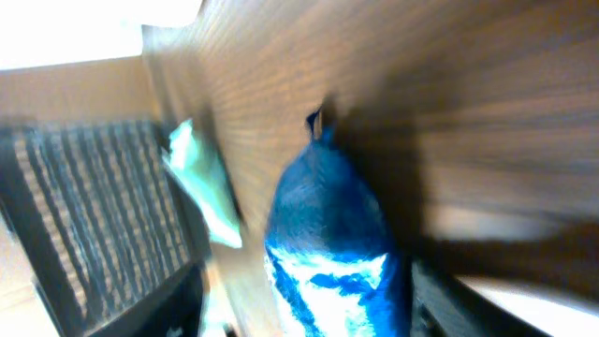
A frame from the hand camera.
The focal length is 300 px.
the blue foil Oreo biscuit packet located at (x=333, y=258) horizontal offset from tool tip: 1 centimeter right
